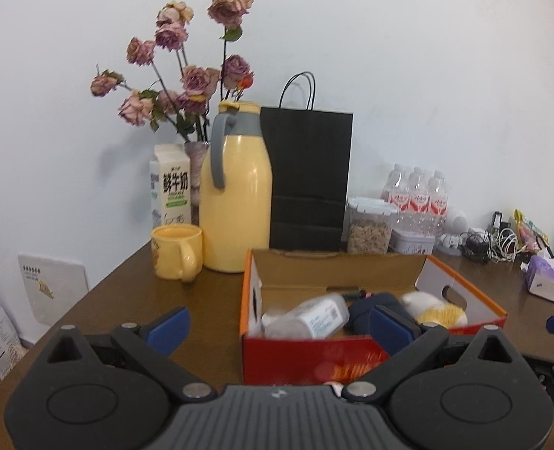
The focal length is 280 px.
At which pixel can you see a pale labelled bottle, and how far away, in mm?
(319, 314), 292 mm

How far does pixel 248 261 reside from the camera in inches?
15.62

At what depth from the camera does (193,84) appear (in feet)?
1.557

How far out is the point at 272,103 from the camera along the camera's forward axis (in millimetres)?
684

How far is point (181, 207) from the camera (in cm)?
59.2

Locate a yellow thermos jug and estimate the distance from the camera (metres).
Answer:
(236, 190), 0.484 metres

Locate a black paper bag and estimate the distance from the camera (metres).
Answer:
(308, 179), 0.624 metres

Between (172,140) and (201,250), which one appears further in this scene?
(172,140)

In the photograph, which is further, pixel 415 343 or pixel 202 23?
pixel 202 23

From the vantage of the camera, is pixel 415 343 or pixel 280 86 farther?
pixel 280 86

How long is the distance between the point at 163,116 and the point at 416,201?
65.9 centimetres

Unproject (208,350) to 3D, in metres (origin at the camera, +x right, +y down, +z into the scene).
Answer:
(-0.082, 0.148, 0.305)

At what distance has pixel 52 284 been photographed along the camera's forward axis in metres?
0.830

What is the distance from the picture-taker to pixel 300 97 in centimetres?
67.7

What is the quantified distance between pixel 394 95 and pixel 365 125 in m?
0.128

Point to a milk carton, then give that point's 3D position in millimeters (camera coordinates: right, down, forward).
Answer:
(170, 186), at (-224, -83, 562)

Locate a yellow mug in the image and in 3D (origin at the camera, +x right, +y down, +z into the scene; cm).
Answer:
(176, 256), at (-17.0, 5.3, 45.5)

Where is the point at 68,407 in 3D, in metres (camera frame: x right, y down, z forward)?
(-0.047, 0.040, 0.040)

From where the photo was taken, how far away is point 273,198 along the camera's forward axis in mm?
640

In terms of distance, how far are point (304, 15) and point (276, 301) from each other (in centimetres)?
72.4

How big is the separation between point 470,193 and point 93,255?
124.3cm

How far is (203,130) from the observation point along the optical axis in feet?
1.946

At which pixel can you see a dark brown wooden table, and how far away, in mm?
[214,288], 457 mm
